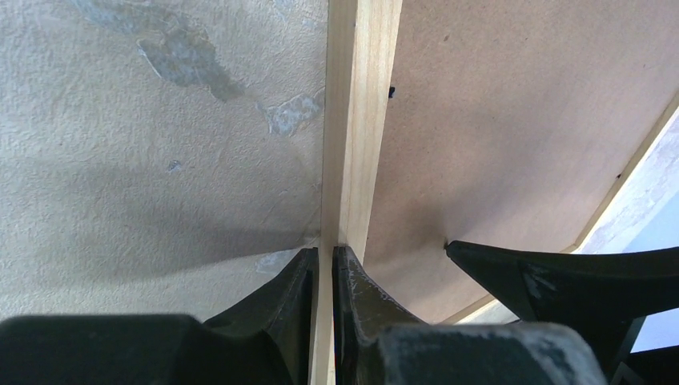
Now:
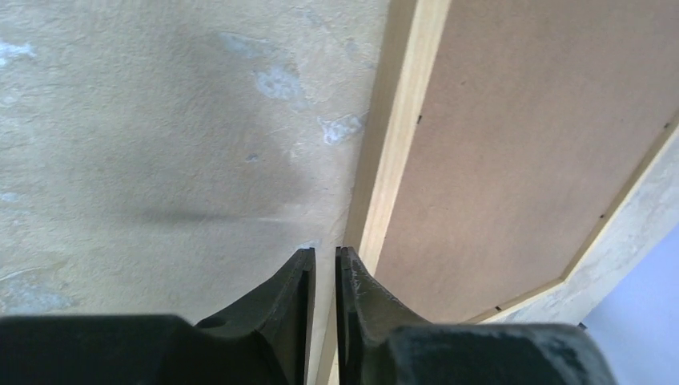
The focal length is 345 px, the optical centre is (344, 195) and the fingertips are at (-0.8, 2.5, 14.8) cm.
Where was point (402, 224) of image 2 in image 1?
[388, 219]
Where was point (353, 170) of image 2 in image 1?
[317, 163]
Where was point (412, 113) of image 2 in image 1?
[380, 86]
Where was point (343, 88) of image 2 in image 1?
[283, 61]
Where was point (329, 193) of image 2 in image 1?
[290, 195]
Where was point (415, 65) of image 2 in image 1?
[375, 20]
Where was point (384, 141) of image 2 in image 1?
[347, 128]
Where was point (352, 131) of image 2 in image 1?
[307, 116]
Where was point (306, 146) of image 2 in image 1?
[247, 142]
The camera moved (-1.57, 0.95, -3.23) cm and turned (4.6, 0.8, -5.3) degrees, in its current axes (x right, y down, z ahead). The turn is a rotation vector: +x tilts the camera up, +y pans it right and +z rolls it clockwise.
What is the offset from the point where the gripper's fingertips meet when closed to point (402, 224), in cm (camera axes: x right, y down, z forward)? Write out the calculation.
Match in image 1: (388, 219)
Lens distortion: small
With the camera's turn undone = (388, 219) rotated by (-4.6, -0.8, 5.3) degrees = (380, 251)
Shift in y = 251 - 224 = 27 px
Pixels from centre = 251 - 195 = 56 px
Depth = (focal length · move down - pixels from centre · move ahead) / shift = (345 · 0.95 - 56 · (-3.23)) / 27 = (327.75 - (-180.88)) / 27 = 508.63 / 27 = 18.8 cm
Right of the camera = (x - centre x) · depth / focal length = (402 - 344) · 18.8 / 345 = 3.2 cm
Down from the camera = (y - centre y) · depth / focal length = (224 - 195) · 18.8 / 345 = 1.6 cm
Offset = (right, down, depth) - fingertips = (3.2, 1.6, 18.8) - (-0.8, 2.5, 14.8) = (4.0, -0.9, 4.0) cm
Between the fingers? no
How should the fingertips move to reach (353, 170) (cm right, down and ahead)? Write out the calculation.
Match in image 1: (317, 163)
Lens distortion: small
With the camera's turn undone = (317, 163) rotated by (-4.6, -0.8, 5.3) degrees = (314, 188)
Shift in x = 314 - 353 = -39 px
Pixels from centre = 314 - 344 = -30 px
Depth = (focal length · move right - pixels from centre · move ahead) / shift = (345 · (-1.57) - (-30) · (-3.23)) / (-39) = (-541.65 - 96.9) / (-39) = -638.55 / (-39) = 16.4 cm
Right of the camera = (x - centre x) · depth / focal length = (353 - 344) · 16.4 / 345 = 0.4 cm
Down from the camera = (y - centre y) · depth / focal length = (170 - 195) · 16.4 / 345 = -1.2 cm
Offset = (right, down, depth) - fingertips = (0.4, -1.2, 16.4) - (-0.8, 2.5, 14.8) = (1.2, -3.7, 1.6) cm
Between the fingers? no
